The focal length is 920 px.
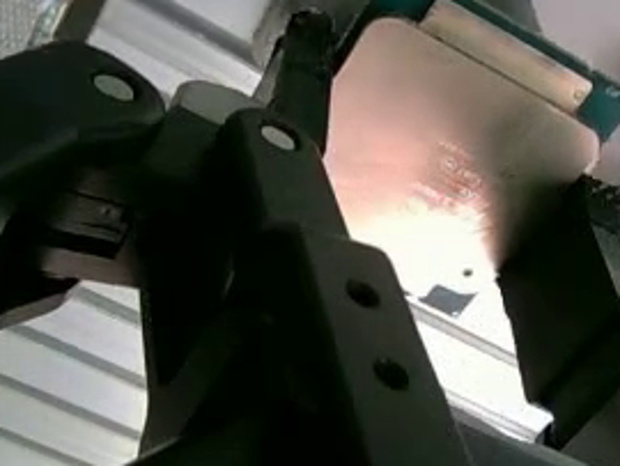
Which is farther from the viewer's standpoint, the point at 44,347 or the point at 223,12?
the point at 44,347

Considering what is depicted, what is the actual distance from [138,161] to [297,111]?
0.026m

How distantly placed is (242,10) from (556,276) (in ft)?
0.863

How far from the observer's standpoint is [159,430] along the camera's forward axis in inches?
3.88

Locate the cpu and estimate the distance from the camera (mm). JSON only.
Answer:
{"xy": [442, 134], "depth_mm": 140}

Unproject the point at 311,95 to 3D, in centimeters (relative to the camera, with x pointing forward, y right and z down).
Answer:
(12.7, 0.0, -1.9)

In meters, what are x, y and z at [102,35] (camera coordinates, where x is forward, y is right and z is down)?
(0.387, -0.087, -0.083)

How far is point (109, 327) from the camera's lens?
1.574 ft

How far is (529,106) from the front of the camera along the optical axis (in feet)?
0.447

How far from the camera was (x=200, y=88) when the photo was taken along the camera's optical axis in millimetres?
124

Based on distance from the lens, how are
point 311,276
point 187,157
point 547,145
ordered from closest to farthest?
point 311,276 < point 187,157 < point 547,145

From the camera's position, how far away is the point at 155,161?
10.6 cm

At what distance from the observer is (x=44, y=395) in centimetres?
51.3

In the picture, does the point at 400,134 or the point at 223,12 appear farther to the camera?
the point at 223,12

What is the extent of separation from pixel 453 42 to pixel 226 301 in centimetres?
6.0

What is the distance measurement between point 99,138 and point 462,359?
397 millimetres

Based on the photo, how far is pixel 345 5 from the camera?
0.352 metres

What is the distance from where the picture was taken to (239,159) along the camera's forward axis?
103mm
